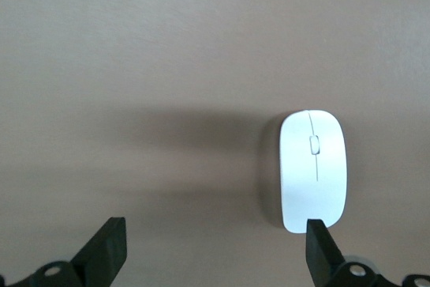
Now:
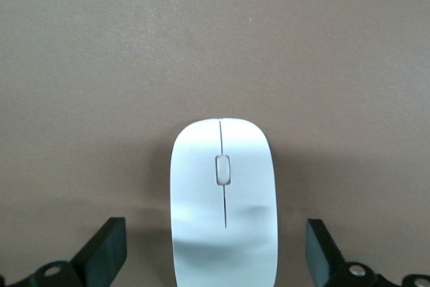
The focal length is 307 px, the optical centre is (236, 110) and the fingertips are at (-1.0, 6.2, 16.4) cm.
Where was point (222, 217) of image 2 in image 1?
[315, 174]
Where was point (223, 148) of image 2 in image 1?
[314, 131]
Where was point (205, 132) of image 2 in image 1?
[301, 121]
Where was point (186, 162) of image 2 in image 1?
[291, 140]
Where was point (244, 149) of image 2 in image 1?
[326, 131]
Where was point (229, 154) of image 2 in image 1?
[317, 135]
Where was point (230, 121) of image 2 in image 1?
[316, 112]
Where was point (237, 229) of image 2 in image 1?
[325, 182]
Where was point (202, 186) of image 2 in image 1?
[302, 155]
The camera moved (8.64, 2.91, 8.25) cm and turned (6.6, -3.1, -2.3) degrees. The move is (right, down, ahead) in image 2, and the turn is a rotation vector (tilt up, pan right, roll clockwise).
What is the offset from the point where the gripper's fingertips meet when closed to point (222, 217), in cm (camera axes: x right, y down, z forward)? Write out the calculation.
Match in image 1: (315, 174)
Lens distortion: small
Corrected for the turn = (315, 174) rotated by (-6.6, 3.1, 2.3) degrees = (332, 217)
Parallax in x = 332 − 222 = 110 px
Pixels from centre = 332 − 236 = 96 px
Depth = (focal length × move right − pixels from centre × move ahead) / parallax = (307 × 8.64 − 96 × 8.25) / 110 = (2652.48 − 792) / 110 = 1860.48 / 110 = 16.9 cm
Right of the camera = (x − centre x) × depth / focal length = (222 − 236) × 16.9 / 307 = -0.8 cm
Down from the camera = (y − centre y) × depth / focal length = (217 − 110) × 16.9 / 307 = 5.9 cm
Offset = (right, down, depth) − fingertips = (-0.8, 5.9, 16.9) − (-1.0, 6.2, 16.4) = (0.2, -0.3, 0.5) cm
Between the fingers? maybe
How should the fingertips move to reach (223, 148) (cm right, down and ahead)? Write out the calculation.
Match in image 1: (314, 131)
Lens distortion: small
Corrected for the turn = (314, 131) rotated by (-6.6, 3.1, 2.3) degrees = (332, 171)
Parallax in x = 332 − 223 = 109 px
Pixels from centre = 332 − 236 = 96 px
Depth = (focal length × move right − pixels from centre × move ahead) / parallax = (307 × 8.64 − 96 × 8.25) / 109 = (2652.48 − 792) / 109 = 1860.48 / 109 = 17.1 cm
Right of the camera = (x − centre x) × depth / focal length = (223 − 236) × 17.1 / 307 = -0.7 cm
Down from the camera = (y − centre y) × depth / focal length = (148 − 110) × 17.1 / 307 = 2.1 cm
Offset = (right, down, depth) − fingertips = (-0.7, 2.1, 17.1) − (-1.0, 6.2, 16.4) = (0.3, -4.1, 0.7) cm
Between the fingers? no
